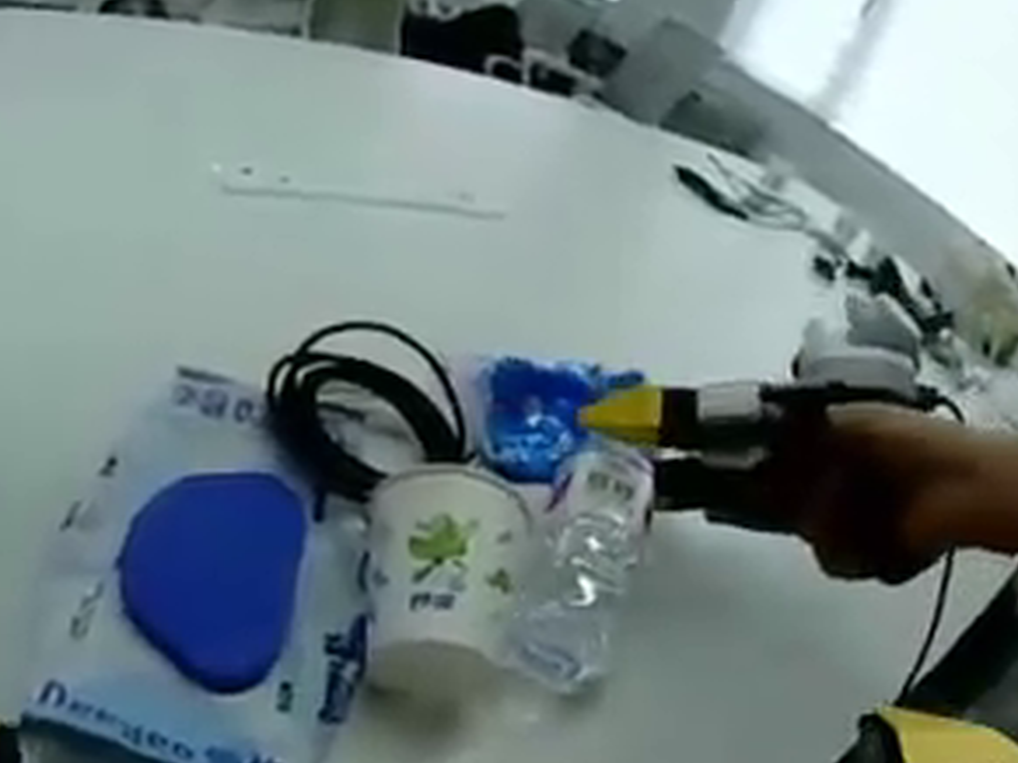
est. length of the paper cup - 96 millimetres
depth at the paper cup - 289 millimetres
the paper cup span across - 60 millimetres
